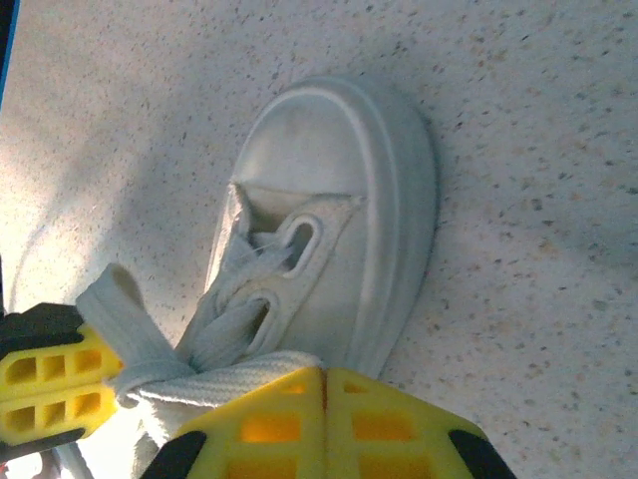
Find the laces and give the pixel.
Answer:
[250,374]

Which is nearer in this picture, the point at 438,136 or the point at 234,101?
the point at 438,136

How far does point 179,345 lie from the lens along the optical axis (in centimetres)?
14.3

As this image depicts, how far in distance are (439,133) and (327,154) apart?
0.190 ft

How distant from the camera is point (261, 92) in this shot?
227mm

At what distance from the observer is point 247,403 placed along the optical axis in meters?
0.073

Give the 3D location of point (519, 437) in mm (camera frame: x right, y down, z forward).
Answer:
(75, 72, 144)

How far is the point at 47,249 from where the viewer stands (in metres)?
0.402

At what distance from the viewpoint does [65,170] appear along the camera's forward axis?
0.381 meters

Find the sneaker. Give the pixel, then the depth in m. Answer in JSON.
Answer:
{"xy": [334, 221], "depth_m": 0.135}

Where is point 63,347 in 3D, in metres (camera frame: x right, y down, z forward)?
(-0.106, 0.043, 0.159)

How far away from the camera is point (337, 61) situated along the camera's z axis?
19.7cm

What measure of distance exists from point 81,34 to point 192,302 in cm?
30.1

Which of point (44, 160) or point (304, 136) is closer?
point (304, 136)

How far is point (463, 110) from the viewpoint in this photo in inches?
6.29

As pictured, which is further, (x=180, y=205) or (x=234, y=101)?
(x=180, y=205)

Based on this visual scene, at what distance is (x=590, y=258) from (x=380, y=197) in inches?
2.98

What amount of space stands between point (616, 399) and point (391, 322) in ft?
0.254

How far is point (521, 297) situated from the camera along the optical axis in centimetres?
14.5
